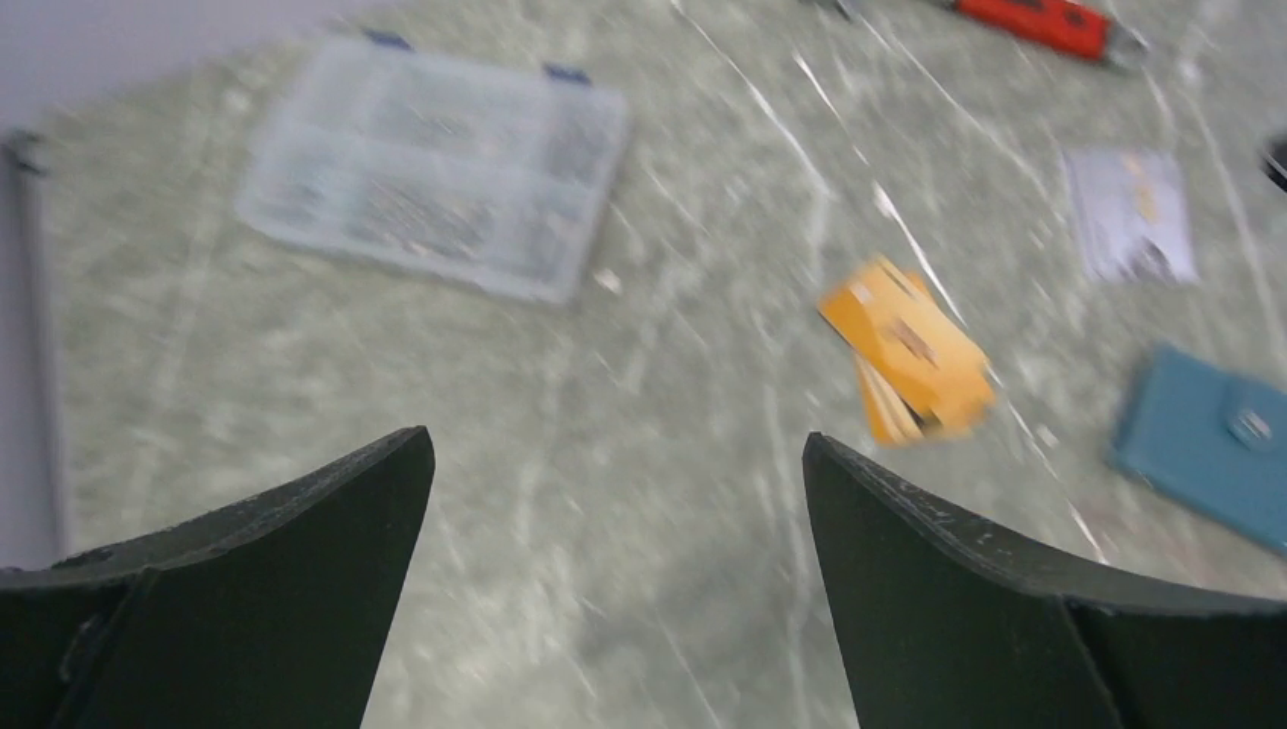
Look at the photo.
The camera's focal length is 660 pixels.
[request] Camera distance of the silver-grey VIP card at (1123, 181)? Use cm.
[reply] 40.3 cm
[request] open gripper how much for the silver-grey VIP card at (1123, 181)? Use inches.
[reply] 2.7 in
